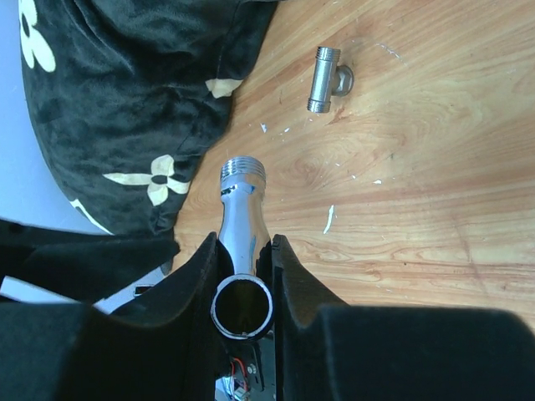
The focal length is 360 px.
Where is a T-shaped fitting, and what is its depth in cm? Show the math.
Location: (333, 78)
Edge pixels: (327, 111), (338, 49)
Span in the image = sqrt((338 - 327)^2 + (111 - 49)^2) = 63 px
Actual span: about 4.9 cm
Distance = focal length * actual span / span in the image = 360 * 4.9 / 63 = 28.0 cm
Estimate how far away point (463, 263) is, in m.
0.252
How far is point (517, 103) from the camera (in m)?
0.211
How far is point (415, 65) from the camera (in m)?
0.259
